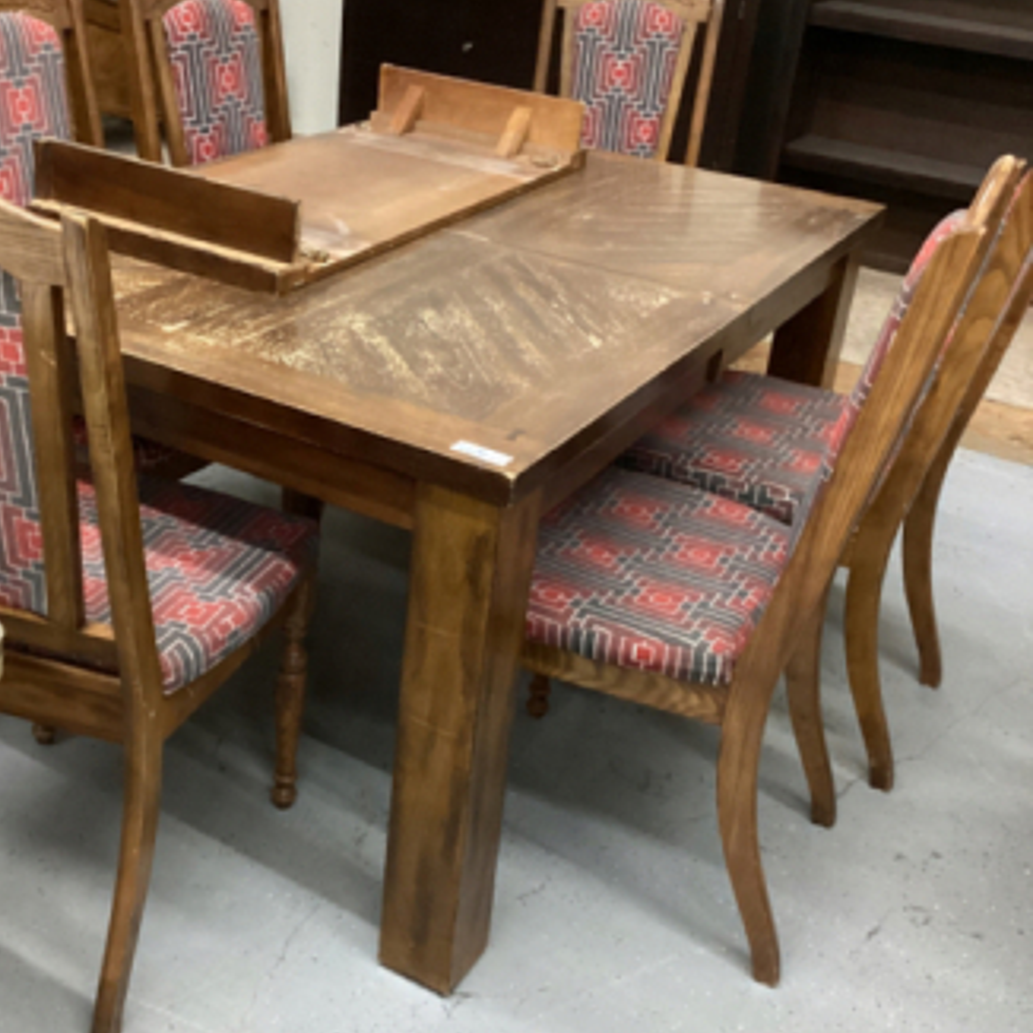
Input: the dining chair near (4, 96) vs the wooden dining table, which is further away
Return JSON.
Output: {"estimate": "dining chair"}
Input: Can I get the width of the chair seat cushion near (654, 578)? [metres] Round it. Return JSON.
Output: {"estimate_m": 0.4}
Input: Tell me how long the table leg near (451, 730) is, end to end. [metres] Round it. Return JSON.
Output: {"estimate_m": 0.7}
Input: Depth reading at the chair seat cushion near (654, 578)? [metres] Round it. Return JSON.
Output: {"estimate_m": 3.2}
